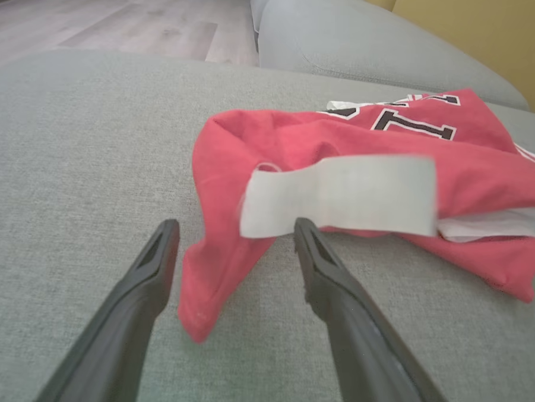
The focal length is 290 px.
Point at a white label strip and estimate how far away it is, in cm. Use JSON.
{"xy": [355, 192], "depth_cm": 13.1}
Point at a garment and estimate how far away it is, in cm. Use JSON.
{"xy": [442, 126], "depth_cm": 22.3}
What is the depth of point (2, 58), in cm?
121.4
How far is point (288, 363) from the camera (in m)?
0.133
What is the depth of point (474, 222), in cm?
16.9
